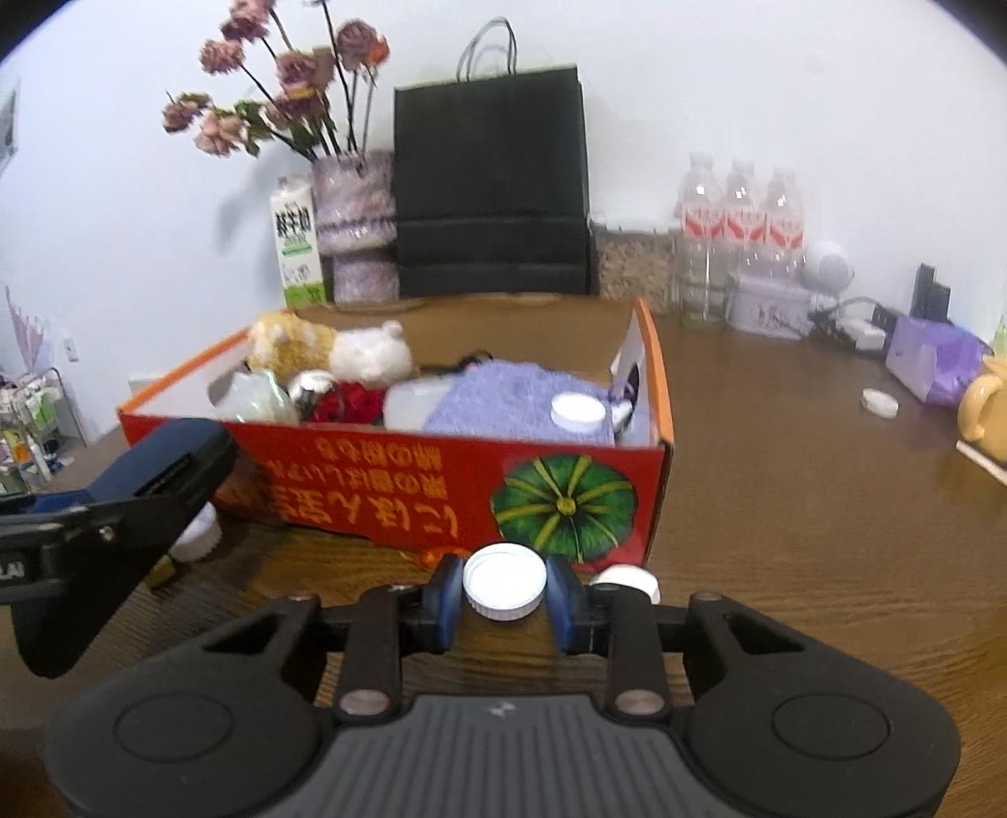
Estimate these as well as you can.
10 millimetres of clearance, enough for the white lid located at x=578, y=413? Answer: No.
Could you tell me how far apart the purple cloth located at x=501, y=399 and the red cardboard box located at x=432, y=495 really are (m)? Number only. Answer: 0.083
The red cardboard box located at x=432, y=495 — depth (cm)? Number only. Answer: 20.0
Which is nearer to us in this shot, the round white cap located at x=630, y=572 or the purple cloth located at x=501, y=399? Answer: round white cap
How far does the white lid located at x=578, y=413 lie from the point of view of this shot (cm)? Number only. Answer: 25.6
